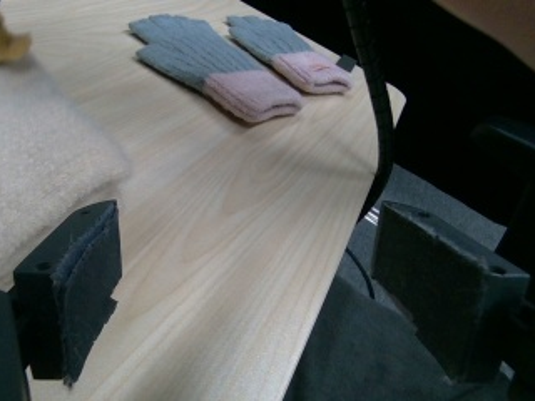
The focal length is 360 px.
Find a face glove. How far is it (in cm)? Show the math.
Pixel: (188, 52)
Edge pixels: (137, 20), (295, 111)
Span in pixels = √((295 − 137)² + (111 − 20)²) = 182 px
Physical span ≈ 16.3 cm
Distance from the camera = focal length × physical span ÷ span in pixels = 360 × 16.3 ÷ 182 = 32.2 cm
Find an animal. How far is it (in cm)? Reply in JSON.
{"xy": [2, 47], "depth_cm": 15.1}
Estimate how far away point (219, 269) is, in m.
0.178
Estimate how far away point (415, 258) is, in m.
0.082
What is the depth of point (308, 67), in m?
0.353
